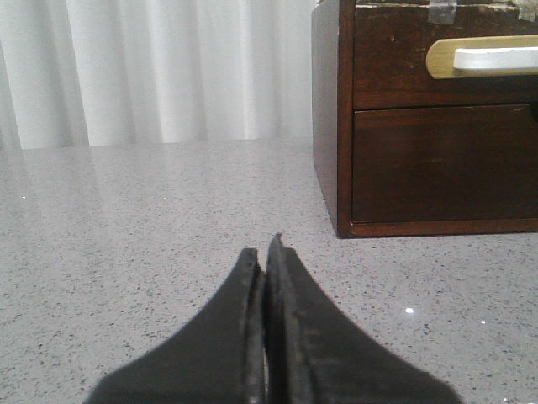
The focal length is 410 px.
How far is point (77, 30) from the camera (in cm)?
73.1
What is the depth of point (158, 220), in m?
0.440
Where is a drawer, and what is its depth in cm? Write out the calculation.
Position in the image: (449, 163)
Edge pixels: (442, 107), (445, 219)
Size in pixels = √((445 − 442)² + (219 − 107)²) = 112 px
True size ≈ 9.8 cm
Depth = focal length × true size ÷ size in pixels = 410 × 9.8 ÷ 112 = 35.9 cm
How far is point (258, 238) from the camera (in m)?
0.384
